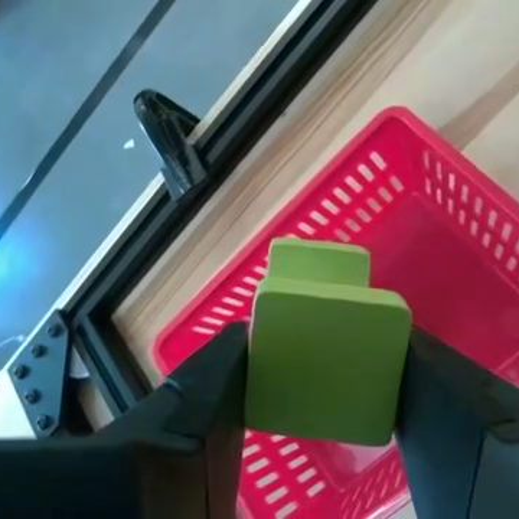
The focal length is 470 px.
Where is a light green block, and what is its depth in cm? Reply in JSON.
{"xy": [329, 362], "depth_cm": 8.7}
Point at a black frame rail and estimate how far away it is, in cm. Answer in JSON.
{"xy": [251, 118], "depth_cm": 26.8}
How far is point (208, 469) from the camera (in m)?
0.07
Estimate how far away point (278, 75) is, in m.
0.26
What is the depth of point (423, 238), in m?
0.22
